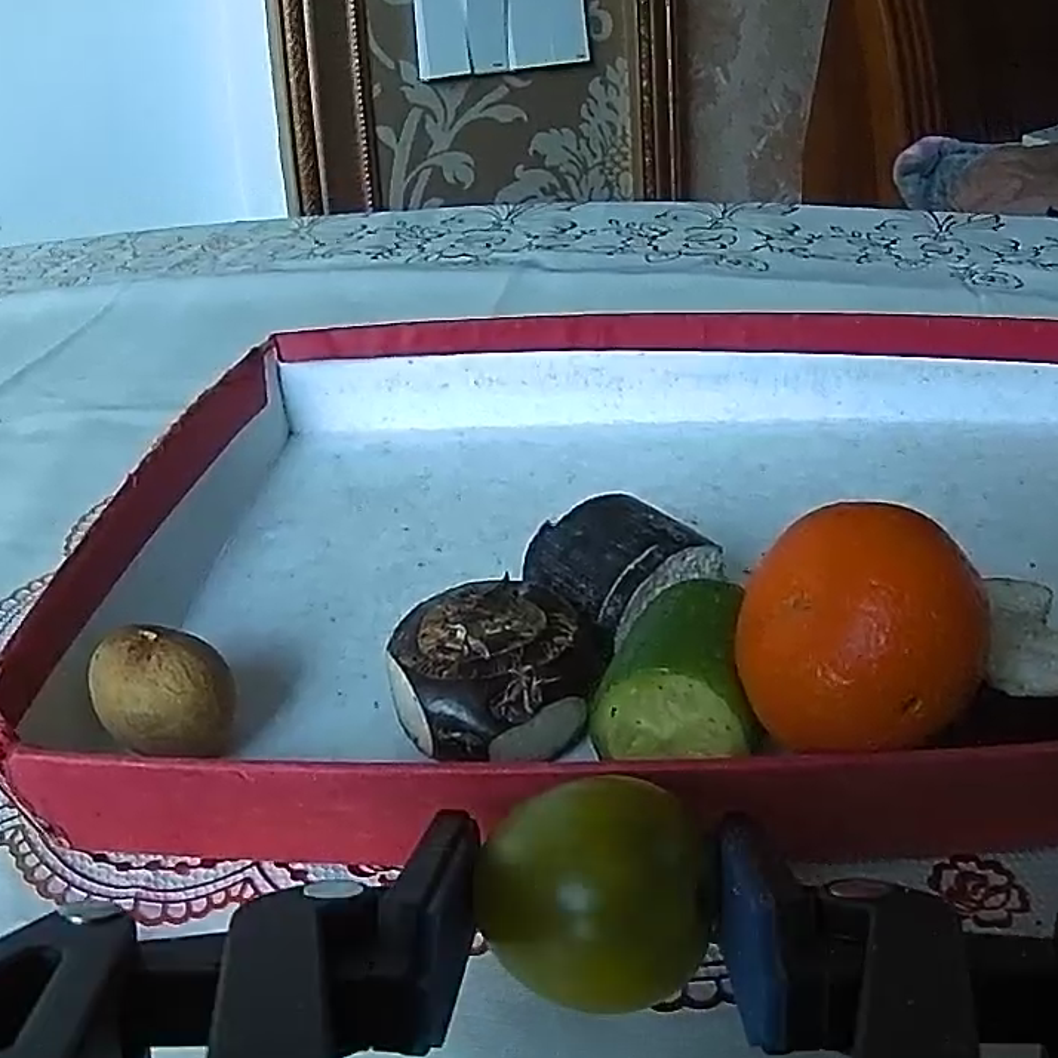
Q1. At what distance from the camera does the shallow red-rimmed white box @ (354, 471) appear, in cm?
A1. The shallow red-rimmed white box @ (354, 471) sits about 32.5cm away.

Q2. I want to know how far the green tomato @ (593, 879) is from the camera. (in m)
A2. The green tomato @ (593, 879) sits about 0.136m away.

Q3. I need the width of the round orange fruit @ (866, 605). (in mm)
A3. 40mm

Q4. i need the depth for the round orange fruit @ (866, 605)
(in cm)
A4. Somewhere near 16.6cm.

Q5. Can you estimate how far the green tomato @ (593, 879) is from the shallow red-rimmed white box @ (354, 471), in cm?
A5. Looks like 21.3cm.

